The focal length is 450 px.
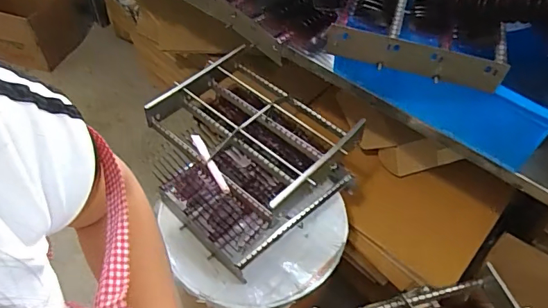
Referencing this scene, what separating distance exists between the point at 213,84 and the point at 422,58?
1.298 feet

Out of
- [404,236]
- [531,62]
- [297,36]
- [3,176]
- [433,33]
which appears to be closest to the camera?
[3,176]

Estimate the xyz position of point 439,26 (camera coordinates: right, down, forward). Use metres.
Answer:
(0.234, -0.181, 0.632)

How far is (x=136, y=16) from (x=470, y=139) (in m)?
1.400

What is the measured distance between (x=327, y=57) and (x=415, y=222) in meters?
0.494

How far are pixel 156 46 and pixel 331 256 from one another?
1.175 meters

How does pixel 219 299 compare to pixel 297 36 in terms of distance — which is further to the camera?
pixel 297 36

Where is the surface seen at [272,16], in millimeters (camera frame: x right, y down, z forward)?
(-4, -277, 894)

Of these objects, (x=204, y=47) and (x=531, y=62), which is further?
(x=204, y=47)

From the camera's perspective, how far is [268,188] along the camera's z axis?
0.815 meters

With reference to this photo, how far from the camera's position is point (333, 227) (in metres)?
0.887

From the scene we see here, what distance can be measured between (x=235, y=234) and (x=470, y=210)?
0.632m

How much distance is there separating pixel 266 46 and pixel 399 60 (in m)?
0.315

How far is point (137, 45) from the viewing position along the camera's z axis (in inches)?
71.38

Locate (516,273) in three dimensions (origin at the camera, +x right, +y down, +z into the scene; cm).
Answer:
(63.6, 31.4, 118.0)

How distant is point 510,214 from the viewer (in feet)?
3.509

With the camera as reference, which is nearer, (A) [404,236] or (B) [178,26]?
(A) [404,236]

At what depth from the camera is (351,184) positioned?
3.052 ft

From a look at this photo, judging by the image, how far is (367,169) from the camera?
1160mm

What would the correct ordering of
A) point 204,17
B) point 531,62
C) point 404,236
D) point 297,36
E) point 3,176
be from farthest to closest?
1. point 204,17
2. point 404,236
3. point 297,36
4. point 531,62
5. point 3,176

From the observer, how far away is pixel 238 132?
29.92 inches

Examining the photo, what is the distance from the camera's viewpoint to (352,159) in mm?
1169

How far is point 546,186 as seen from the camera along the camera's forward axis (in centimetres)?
77.1
